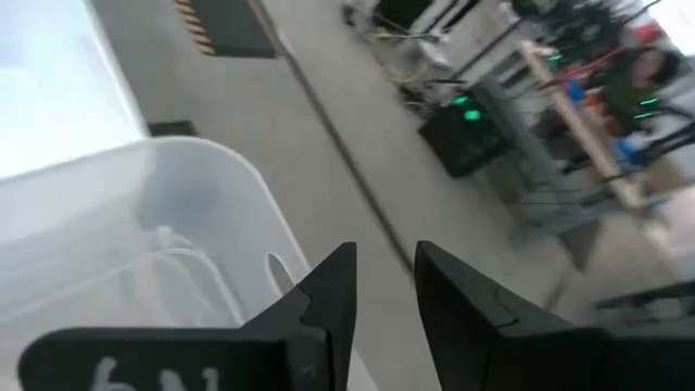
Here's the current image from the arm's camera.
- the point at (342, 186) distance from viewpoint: 1.8 m
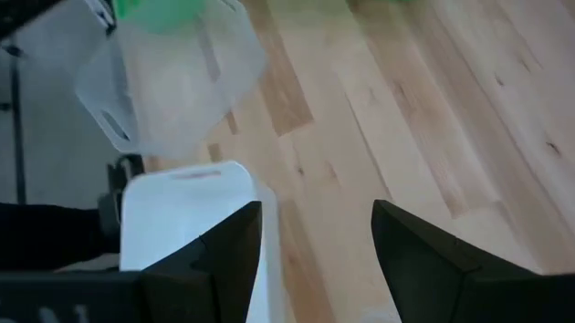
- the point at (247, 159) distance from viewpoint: 0.4 m
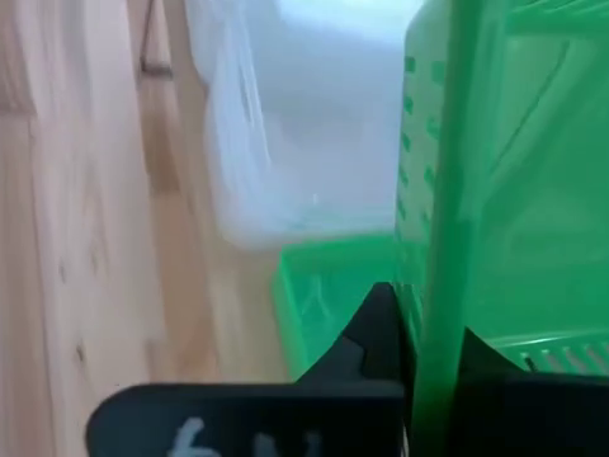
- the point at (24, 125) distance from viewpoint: 0.4 m
